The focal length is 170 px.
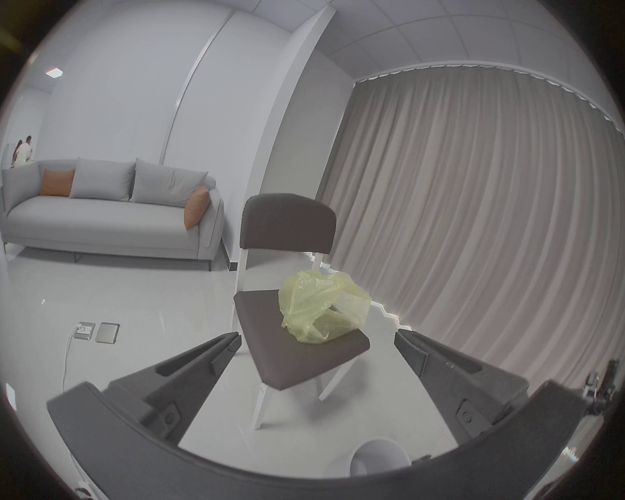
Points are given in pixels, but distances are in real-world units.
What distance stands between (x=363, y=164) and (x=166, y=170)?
2104 millimetres

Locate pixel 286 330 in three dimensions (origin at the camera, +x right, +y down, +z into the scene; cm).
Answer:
(-7.7, 23.2, 46.1)

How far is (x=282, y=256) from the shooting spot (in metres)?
2.130

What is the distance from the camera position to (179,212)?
119.6cm

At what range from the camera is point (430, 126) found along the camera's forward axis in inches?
48.73

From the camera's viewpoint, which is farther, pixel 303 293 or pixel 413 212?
pixel 413 212

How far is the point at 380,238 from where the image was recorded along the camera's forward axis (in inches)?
65.86

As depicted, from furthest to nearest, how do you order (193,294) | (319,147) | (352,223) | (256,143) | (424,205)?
1. (319,147)
2. (352,223)
3. (424,205)
4. (256,143)
5. (193,294)

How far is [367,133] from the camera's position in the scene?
1.816 m

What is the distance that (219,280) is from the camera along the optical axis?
1245mm

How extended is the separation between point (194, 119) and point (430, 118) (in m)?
2.409

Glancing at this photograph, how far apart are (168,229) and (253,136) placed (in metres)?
1.018

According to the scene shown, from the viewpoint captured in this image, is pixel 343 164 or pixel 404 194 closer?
pixel 404 194

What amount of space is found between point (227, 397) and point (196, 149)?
2.035 metres

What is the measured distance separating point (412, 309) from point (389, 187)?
1242 mm

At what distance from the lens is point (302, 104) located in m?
1.751

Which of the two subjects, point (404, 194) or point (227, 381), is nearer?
point (227, 381)

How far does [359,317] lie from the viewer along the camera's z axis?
538 mm

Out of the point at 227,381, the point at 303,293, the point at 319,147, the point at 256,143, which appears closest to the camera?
the point at 303,293

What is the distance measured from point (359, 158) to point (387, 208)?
0.773 metres

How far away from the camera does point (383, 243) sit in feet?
5.504

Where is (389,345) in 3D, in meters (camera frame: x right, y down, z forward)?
(0.595, 0.731, 1.133)

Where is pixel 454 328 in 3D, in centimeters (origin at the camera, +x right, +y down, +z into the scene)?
(114.8, 62.9, 104.3)
